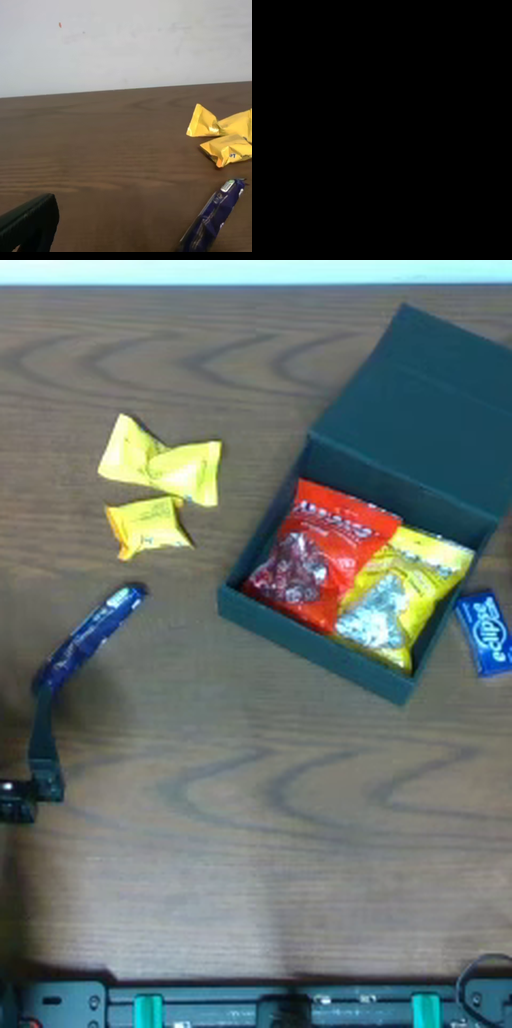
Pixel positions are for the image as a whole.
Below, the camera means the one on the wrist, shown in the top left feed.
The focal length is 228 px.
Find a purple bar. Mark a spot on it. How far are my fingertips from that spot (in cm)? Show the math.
Where the fingertips would meet: pixel (157, 207), depth ≈ 9.5 cm
Purple bar: pixel (214, 217), depth ≈ 23.1 cm
Ahead = object depth - fingertip depth = 23.1 - 9.5 = 13.6 cm
Right of the fingertips ≈ 5.7 cm
Down from the fingertips ≈ 5.9 cm
Straight-line distance = sqrt(ahead^2 + right^2 + down^2) = sqrt(13.6^2 + 5.7^2 + 5.9^2) = 15.9 cm
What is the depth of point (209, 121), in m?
0.406
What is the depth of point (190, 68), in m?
0.591
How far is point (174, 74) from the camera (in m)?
0.598
